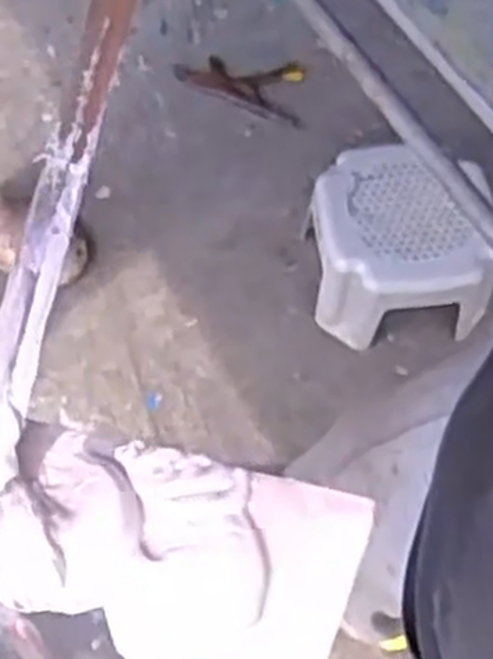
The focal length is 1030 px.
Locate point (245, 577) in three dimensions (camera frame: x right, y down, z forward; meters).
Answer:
(0.000, 0.075, 0.318)

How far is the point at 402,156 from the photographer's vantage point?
63.05 inches

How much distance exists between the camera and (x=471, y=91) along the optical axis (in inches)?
40.68

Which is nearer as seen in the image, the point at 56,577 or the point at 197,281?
the point at 56,577

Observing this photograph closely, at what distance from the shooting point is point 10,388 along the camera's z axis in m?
0.307

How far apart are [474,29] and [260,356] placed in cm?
77.1

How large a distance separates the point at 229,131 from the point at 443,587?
1453 mm

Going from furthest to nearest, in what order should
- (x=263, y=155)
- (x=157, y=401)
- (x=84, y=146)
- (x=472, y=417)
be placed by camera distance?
(x=263, y=155) → (x=157, y=401) → (x=472, y=417) → (x=84, y=146)

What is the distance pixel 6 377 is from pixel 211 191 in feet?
4.987

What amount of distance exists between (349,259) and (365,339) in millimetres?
156

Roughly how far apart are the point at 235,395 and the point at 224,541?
50.73 inches

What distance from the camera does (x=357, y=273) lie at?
1524 millimetres

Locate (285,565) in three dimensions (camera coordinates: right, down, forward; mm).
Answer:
(12, 72, 321)

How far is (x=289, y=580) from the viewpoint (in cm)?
32.1

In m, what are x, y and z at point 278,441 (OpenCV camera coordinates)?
(0.049, 0.167, 1.561)

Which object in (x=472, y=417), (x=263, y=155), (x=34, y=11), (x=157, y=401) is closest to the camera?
(x=472, y=417)

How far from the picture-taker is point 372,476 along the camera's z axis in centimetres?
76.0

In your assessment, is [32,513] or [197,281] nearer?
[32,513]

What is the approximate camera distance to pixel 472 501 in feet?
1.419

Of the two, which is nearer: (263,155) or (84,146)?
(84,146)

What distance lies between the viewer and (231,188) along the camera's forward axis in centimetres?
181.0

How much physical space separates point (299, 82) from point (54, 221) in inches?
64.45

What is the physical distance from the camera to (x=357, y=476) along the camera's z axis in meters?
0.774
